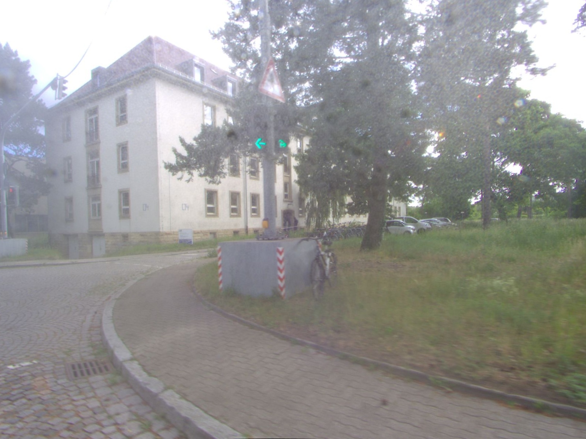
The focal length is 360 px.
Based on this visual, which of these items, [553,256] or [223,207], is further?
[223,207]

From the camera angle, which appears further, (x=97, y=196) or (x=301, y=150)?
(x=97, y=196)

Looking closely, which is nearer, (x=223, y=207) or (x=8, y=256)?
(x=8, y=256)

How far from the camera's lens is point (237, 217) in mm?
32127

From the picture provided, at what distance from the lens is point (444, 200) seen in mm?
45328

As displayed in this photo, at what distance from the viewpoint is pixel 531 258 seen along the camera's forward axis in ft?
37.9

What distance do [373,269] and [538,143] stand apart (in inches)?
1569

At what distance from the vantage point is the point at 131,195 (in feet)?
87.6

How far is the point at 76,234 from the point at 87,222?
9.32ft

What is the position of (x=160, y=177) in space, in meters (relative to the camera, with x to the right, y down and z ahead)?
(-9.38, -2.90, 25.10)

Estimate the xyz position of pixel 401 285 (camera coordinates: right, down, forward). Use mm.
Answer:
(1957, 1153, 6625)

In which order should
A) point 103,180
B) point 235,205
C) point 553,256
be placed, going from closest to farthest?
point 553,256
point 103,180
point 235,205

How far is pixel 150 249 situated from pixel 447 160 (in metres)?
37.6

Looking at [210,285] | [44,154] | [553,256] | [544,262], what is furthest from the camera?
[44,154]

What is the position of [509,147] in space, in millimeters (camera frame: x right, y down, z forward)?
(23459, -7499, 40726)

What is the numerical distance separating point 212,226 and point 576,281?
25.6 m

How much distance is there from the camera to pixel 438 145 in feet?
22.1

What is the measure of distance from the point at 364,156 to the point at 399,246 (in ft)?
39.9

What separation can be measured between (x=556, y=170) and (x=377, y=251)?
3420cm

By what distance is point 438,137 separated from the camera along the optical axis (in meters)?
6.75

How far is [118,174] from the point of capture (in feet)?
90.3

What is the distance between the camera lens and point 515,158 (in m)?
40.3

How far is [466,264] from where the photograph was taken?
9633 mm
